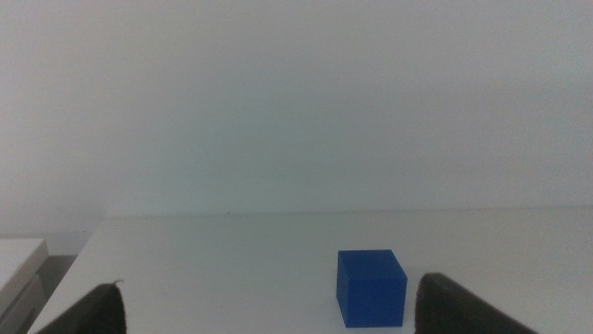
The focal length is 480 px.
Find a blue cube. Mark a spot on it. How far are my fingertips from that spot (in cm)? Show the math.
Where the fingertips would meet: at (269, 316), depth ≈ 11.9 cm
Blue cube: at (371, 274), depth ≈ 41.8 cm
Forward = object depth - fingertip depth = 41.8 - 11.9 = 29.9 cm
Right of the fingertips ≈ 9.8 cm
Down from the fingertips ≈ 4.1 cm
Distance = √(forward² + right² + down²) = √(29.9² + 9.8² + 4.1²) = 31.7 cm
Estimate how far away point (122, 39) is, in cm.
57.5
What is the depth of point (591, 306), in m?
0.451
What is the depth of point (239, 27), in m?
0.569
